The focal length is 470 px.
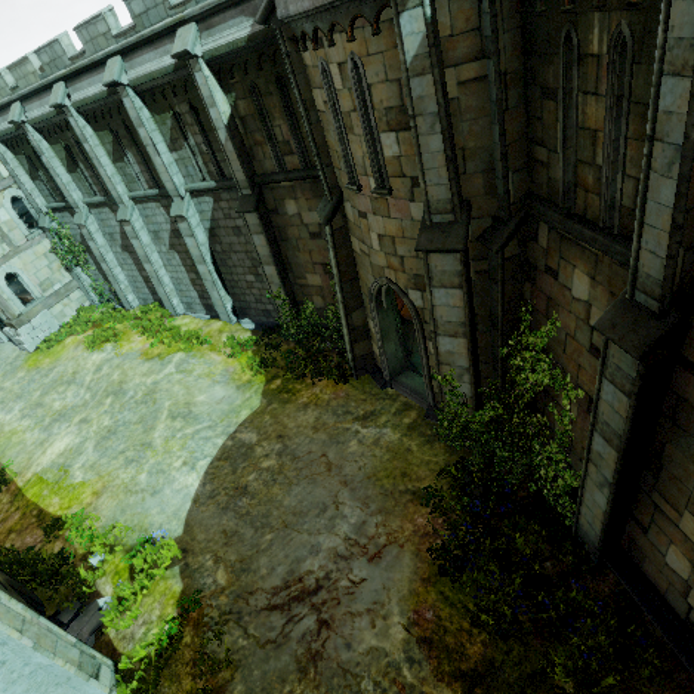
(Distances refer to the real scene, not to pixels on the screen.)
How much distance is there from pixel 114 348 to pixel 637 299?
67.0 ft

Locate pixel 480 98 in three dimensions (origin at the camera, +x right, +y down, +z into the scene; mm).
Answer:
(2158, -4076, 8290)

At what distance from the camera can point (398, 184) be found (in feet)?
32.9

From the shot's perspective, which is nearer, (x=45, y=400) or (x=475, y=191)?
(x=475, y=191)

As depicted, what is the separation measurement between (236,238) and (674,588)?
51.5ft

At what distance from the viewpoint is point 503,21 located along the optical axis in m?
7.40

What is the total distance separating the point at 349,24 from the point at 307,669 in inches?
466

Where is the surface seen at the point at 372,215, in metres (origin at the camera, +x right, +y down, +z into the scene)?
(0.53, -2.99, 11.16)

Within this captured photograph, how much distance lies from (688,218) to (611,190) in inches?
68.7

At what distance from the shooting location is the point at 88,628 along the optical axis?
10.6 metres

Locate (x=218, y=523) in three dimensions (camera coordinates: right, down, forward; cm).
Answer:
(-344, 470, 1211)

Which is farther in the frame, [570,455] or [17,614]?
[570,455]

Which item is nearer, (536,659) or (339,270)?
(536,659)

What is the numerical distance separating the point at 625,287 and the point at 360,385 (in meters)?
9.01

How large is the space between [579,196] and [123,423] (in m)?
15.1

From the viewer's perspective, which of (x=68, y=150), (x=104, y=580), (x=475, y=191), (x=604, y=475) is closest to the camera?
(x=604, y=475)

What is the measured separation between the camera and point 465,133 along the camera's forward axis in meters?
8.69

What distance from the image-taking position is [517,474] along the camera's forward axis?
428 inches

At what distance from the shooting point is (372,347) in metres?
15.0

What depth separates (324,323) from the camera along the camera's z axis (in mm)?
17742

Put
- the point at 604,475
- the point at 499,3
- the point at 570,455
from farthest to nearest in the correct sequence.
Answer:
the point at 570,455 > the point at 604,475 > the point at 499,3

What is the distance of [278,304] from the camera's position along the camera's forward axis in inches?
681

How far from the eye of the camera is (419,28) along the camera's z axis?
303 inches
